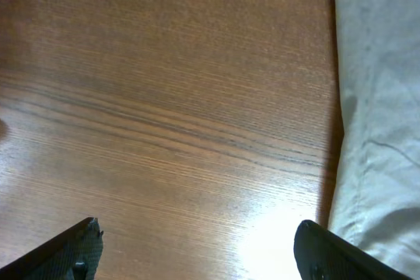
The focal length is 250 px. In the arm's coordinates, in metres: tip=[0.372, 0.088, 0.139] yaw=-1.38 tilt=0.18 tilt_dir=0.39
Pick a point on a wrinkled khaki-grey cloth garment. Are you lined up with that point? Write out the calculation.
Wrinkled khaki-grey cloth garment: pixel (394, 116)
Going straight down, the gripper lands at: (204, 137)
Offset right in the image ≈ 0.166 m
Offset up in the image ≈ 0.023 m
Image right, in the arm's axes = (cos(yaw), sin(yaw)) = (cos(-1.38), sin(-1.38)) = (0.190, -0.982)
Image up, in the arm's axes = (-sin(yaw), cos(yaw)) = (0.982, 0.190)
Move = offset right * image right + offset up * image up = 0.166 * (0.190, -0.982) + 0.023 * (0.982, 0.190) = (0.054, -0.159) m
New position = tip + move = (0.372, 0.088) + (0.054, -0.159) = (0.426, -0.071) m
Length of the move = sqrt(0.054^2 + (-0.159)^2) = 0.168 m
Lined up (within 0.02 m)? 0.168 >= 0.02, so no
